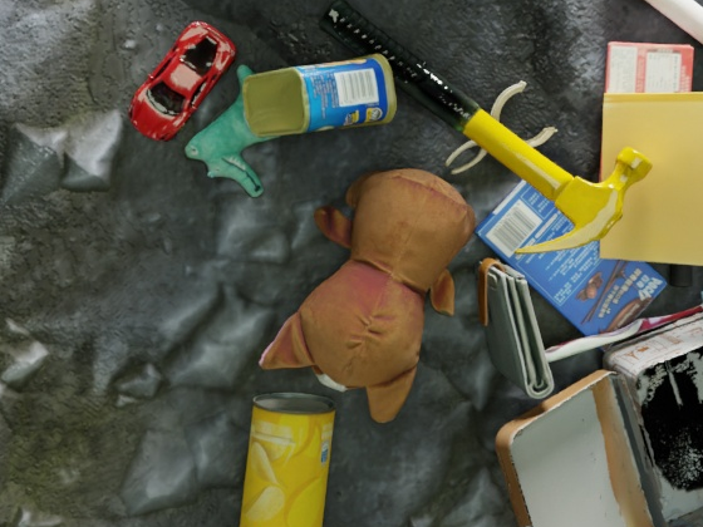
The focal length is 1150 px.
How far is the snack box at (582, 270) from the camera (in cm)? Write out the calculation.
Edges: (504, 198), (637, 319)
Actual size ≈ 15.7 cm
Size in pixels = √((637 − 504)² + (319 − 198)²) = 180 px
Depth = focal length × actual size / size in pixels = 1150 × 15.7 / 180 = 100.3 cm
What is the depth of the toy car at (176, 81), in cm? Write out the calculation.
Edges: (219, 31), (140, 133)
Actual size ≈ 10.7 cm
Size in pixels = √((219 − 140)² + (133 − 31)²) = 129 px
Depth = focal length × actual size / size in pixels = 1150 × 10.7 / 129 = 95.4 cm
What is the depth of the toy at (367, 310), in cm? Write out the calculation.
Edges: (421, 169), (341, 385)
Actual size ≈ 18.9 cm
Size in pixels = √((421 − 341)² + (385 − 169)²) = 230 px
Depth = focal length × actual size / size in pixels = 1150 × 18.9 / 230 = 94.5 cm
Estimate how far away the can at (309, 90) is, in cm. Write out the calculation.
Edges: (243, 109), (395, 87)
Actual size ≈ 12.3 cm
Size in pixels = √((395 − 243)² + (109 − 87)²) = 154 px
Depth = focal length × actual size / size in pixels = 1150 × 12.3 / 154 = 91.9 cm
